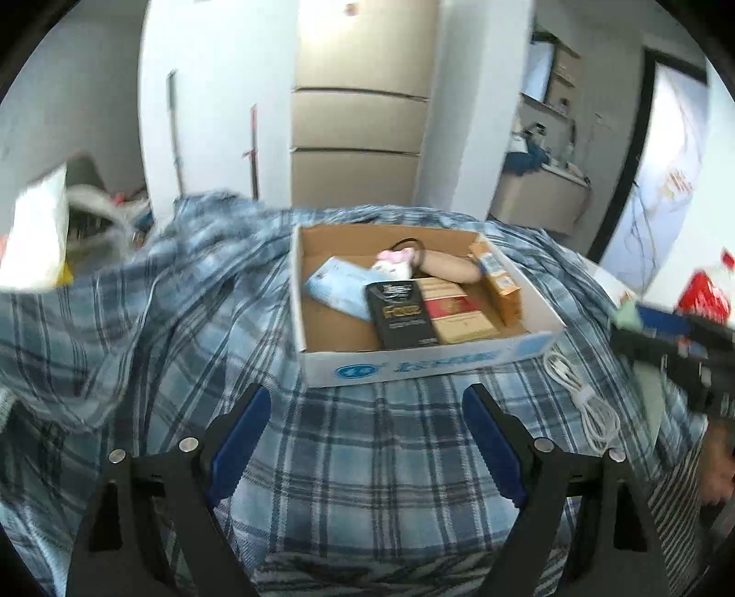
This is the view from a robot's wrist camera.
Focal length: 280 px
* **point (263, 230) to the plaid cloth at (359, 482) dist:** 33 centimetres
* **the box at (414, 363) camera depth:** 19 centimetres
* **camera range to the plaid cloth at (359, 482):** 15 centimetres
* **range to point (554, 397):** 21 centimetres
* **closer to viewer point (263, 230) vs point (374, 135):** point (263, 230)
* **lens-to-point (326, 271) distance:** 25 centimetres
* **camera proximity point (508, 133) vs point (210, 285):** point (210, 285)
* **the box at (414, 363) to point (210, 285) dist:** 19 centimetres
